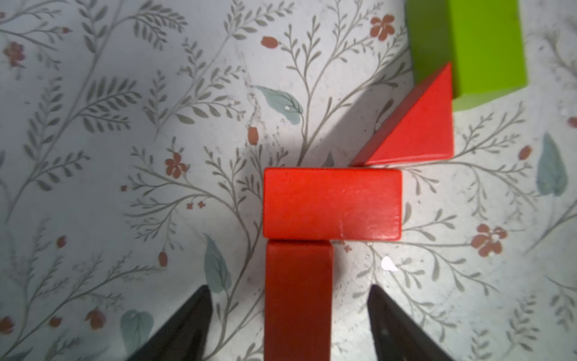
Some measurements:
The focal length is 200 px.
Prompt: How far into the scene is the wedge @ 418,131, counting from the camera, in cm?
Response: 8.6

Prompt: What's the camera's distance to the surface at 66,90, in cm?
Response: 11.8

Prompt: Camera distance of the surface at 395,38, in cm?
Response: 11.3

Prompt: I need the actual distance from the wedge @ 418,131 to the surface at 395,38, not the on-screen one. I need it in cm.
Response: 6.2

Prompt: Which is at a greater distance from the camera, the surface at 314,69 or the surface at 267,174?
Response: surface at 314,69

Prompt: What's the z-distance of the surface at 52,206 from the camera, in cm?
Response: 11.8

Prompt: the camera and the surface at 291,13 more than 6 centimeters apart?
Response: yes

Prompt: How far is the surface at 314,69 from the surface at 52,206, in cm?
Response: 17.0

